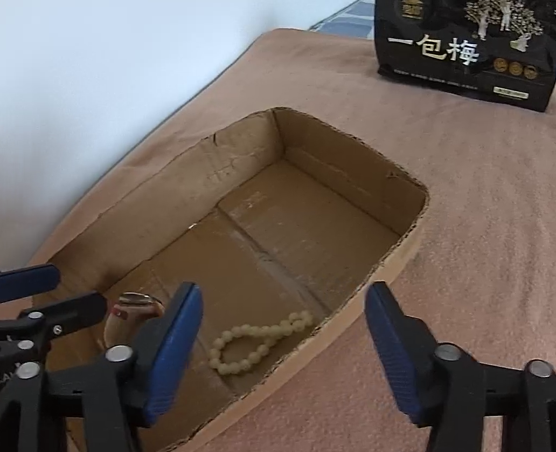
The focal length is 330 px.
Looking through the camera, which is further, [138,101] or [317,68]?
[317,68]

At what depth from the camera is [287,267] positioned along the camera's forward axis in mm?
241

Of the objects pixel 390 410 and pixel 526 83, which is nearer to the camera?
pixel 390 410

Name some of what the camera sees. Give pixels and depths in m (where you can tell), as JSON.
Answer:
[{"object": "black snack bag", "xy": [468, 43], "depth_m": 0.293}, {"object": "pink-strapped watch", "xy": [132, 310], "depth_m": 0.219}, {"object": "open cardboard box", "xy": [237, 145], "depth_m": 0.281}, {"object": "cream bead bracelet", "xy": [256, 342]}]

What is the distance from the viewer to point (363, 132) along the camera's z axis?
1.072 ft

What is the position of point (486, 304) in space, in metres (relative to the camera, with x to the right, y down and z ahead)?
(0.143, 0.057, 0.192)

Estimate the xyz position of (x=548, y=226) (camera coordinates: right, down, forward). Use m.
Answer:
(0.227, 0.005, 0.211)

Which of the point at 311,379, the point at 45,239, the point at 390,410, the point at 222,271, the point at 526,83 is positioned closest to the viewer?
the point at 390,410

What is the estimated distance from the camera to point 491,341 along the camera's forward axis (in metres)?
0.176

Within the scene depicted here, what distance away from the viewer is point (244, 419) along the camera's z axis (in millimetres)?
185

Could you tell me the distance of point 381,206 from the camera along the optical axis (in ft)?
0.771

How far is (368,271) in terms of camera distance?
225 millimetres

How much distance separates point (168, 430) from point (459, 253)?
241 mm

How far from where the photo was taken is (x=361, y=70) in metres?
0.407

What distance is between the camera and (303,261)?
24.1 cm

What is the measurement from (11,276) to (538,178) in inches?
17.00

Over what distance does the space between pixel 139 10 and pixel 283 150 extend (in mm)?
274

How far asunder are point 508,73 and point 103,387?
0.434 metres
